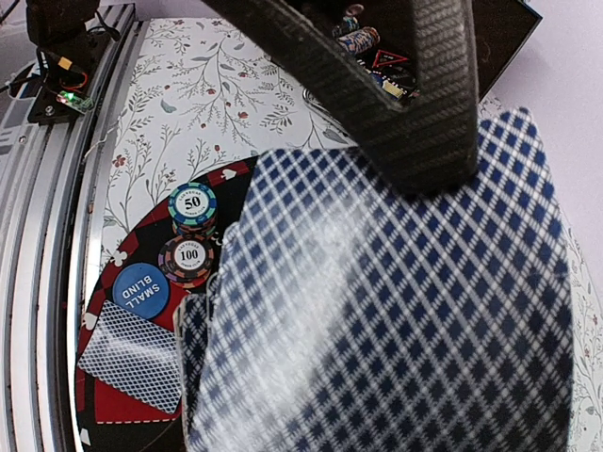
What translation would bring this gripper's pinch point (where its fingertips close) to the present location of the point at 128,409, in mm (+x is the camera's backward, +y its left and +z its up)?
(-95, 132, -86)

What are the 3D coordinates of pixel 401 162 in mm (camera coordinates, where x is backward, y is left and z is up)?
(-51, -17, 10)

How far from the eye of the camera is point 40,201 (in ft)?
0.788

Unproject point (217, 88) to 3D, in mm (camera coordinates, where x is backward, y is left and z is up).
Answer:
(-367, 107, 170)

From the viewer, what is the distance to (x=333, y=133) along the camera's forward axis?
377mm

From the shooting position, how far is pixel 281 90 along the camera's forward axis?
392mm

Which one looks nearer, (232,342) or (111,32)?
(232,342)

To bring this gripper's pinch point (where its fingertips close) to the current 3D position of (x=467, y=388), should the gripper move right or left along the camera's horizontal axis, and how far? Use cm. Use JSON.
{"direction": "right", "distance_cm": 2.1}

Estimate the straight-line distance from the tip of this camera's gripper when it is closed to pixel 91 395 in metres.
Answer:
0.201

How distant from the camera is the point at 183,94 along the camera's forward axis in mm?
348

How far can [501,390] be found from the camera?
0.033 metres

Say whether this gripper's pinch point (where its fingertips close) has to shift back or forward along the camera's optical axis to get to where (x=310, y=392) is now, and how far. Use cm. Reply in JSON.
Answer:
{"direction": "back", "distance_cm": 4.8}

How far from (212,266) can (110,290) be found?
0.293ft

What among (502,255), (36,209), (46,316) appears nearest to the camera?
(502,255)

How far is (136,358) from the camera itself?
208 millimetres

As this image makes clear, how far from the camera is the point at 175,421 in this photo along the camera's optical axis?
19.4 cm

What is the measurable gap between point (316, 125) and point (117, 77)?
0.909ft

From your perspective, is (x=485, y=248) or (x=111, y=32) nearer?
(x=485, y=248)

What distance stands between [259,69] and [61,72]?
26.8 cm

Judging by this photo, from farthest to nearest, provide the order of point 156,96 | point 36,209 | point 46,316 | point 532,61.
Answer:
1. point 532,61
2. point 156,96
3. point 36,209
4. point 46,316

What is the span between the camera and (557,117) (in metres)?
0.453

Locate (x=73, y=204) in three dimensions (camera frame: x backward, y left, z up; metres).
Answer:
(-0.267, 0.231, 0.019)

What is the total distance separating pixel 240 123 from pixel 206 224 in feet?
0.486

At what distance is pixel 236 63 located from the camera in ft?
1.313

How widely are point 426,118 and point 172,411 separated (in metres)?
0.244

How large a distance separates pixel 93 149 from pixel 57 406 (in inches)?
10.44
